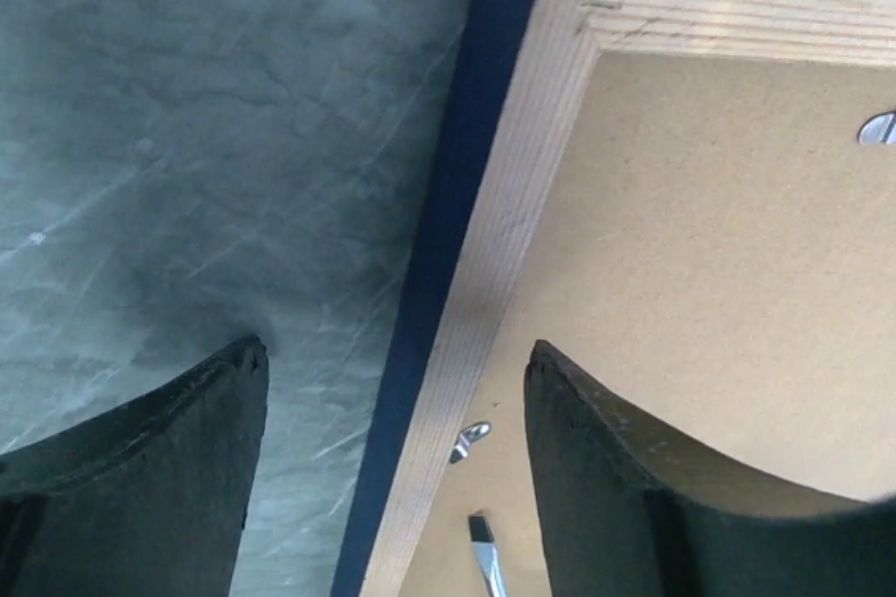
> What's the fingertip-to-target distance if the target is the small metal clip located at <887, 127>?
128 mm.
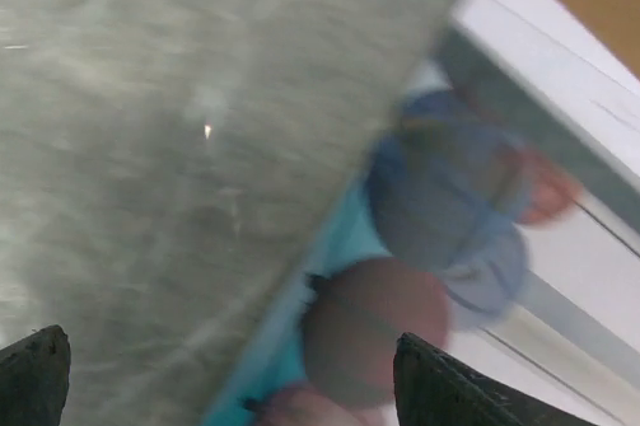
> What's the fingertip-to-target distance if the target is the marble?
88 mm.
